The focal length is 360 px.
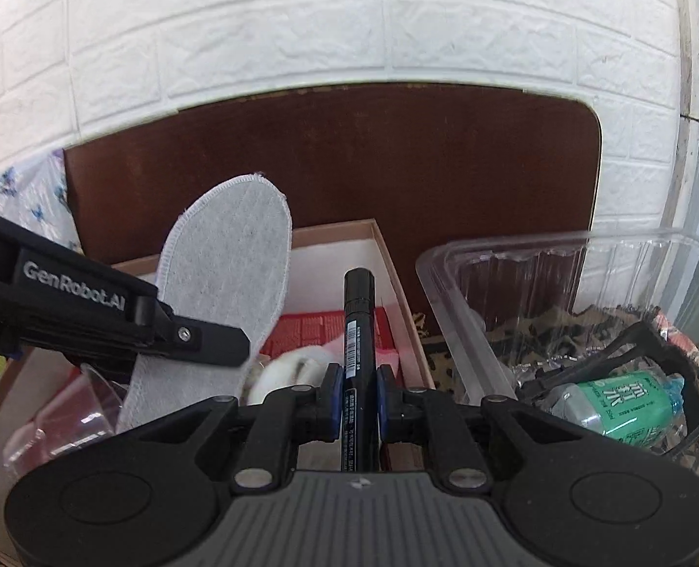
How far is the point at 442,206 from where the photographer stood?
0.934 ft

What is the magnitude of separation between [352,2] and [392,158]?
14.3 centimetres

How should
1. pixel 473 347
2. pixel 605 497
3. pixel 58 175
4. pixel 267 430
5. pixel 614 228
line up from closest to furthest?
1. pixel 605 497
2. pixel 267 430
3. pixel 473 347
4. pixel 58 175
5. pixel 614 228

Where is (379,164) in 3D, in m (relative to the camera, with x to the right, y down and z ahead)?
(0.023, -0.091, 0.267)

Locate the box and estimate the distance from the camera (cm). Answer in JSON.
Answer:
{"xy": [390, 271], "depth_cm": 22.4}

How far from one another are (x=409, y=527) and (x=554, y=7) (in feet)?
1.326

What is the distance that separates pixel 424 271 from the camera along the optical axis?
0.221 meters

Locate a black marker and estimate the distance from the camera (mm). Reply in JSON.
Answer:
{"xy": [357, 319], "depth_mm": 141}

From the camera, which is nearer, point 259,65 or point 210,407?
point 210,407

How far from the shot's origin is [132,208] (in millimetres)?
268

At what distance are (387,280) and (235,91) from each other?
202 mm

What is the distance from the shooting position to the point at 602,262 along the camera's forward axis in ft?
0.796

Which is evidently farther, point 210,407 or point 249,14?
point 249,14

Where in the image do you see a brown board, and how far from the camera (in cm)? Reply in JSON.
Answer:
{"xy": [361, 163], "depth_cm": 26.6}

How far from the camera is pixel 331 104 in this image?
243 millimetres

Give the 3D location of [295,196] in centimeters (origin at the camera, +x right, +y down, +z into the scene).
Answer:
(-4.2, -6.8, 27.6)

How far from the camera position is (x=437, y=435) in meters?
0.070

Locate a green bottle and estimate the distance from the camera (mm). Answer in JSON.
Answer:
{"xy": [625, 402], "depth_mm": 176}

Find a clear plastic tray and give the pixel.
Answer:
(581, 319)

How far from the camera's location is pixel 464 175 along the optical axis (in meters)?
0.272

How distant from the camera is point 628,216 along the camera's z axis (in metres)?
0.354

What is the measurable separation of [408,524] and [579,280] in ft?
0.900
